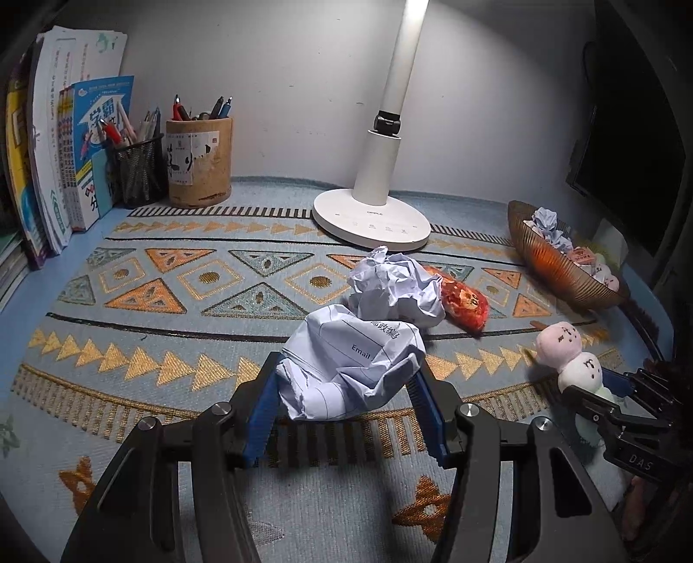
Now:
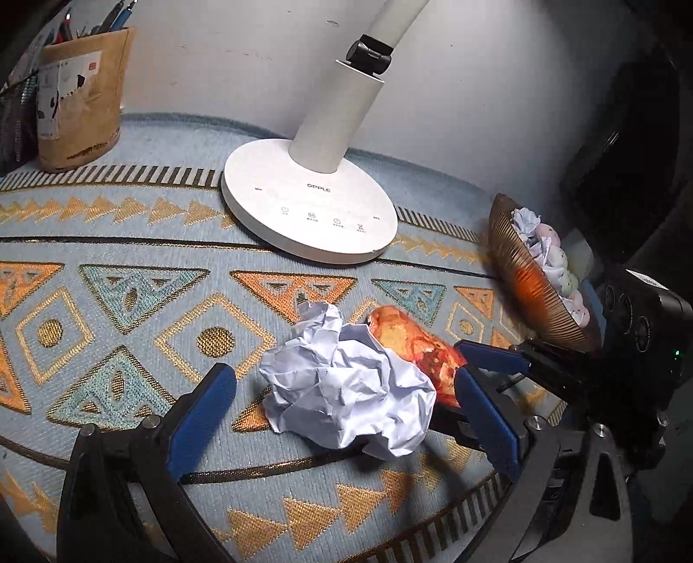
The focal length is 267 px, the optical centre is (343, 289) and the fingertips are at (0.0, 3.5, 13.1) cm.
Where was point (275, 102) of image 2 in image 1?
[336, 165]
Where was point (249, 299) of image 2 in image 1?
[339, 265]
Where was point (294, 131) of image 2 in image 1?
[352, 183]
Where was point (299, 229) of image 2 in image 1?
[365, 232]
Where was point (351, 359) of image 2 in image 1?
[393, 262]
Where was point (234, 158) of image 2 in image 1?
[318, 199]
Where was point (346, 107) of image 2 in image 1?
[380, 159]
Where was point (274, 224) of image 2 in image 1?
[349, 229]
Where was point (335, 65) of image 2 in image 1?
[368, 134]
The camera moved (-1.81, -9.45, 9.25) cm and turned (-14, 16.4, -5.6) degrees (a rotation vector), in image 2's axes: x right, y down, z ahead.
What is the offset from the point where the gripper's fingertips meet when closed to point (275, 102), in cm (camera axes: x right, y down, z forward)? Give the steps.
Same point in image 1: (336, 165)
Lens distortion: too large to triangulate
Estimated depth ≈ 22.7 cm
Right of the camera ≈ -7.3 cm
Down from the camera ≈ -20.0 cm
From the fingertips = (right, down, depth) - fingertips = (-7.3, -20.0, 22.7) - (0.0, 3.5, 13.1) = (-7.3, -23.5, 9.6) cm
Is that point where the fingertips would close? no
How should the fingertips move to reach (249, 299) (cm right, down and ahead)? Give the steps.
Same point in image 1: (339, 265)
Lens distortion: small
With the camera's turn undone = (339, 265) rotated by (14, -16.4, 5.6) degrees = (263, 189)
Parallax in y = 189 - 299 = -110 px
Pixels from centre = 189 - 289 = -100 px
Depth = (focal length · move down - pixels from centre · move ahead) / parallax = (267 · (-9.45) - (-100) · 9.25) / (-110) = (-2523.15 - (-925)) / (-110) = -1598.15 / (-110) = 14.5 cm
Right of the camera ≈ -5.4 cm
Down from the camera ≈ 0.5 cm
From the fingertips = (right, down, depth) - fingertips = (-5.4, 0.5, 14.5) - (0.0, 3.5, 13.1) = (-5.4, -3.0, 1.4) cm
Is that point where the fingertips would close? no
